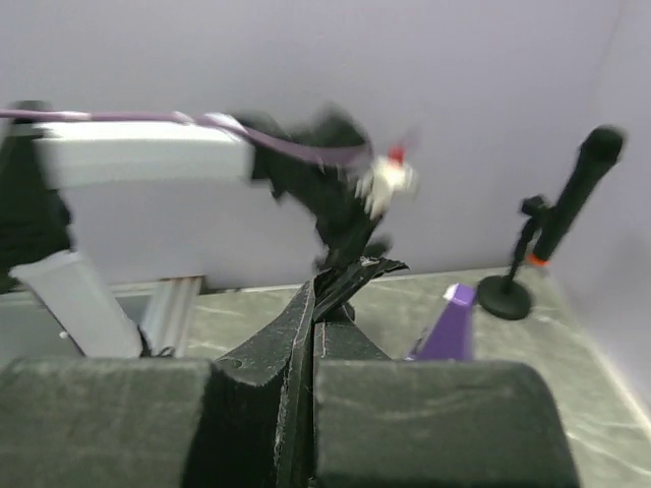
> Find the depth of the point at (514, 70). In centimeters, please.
Approx. 63.8 cm.
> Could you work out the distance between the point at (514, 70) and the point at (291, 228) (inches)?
Approx. 18.5 in.
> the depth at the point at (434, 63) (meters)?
Approx. 0.618 m.
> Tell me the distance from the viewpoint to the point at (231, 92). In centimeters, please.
Approx. 61.4 cm.
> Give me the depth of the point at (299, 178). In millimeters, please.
Approx. 465 mm.
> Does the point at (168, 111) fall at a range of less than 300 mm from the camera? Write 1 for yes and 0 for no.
0
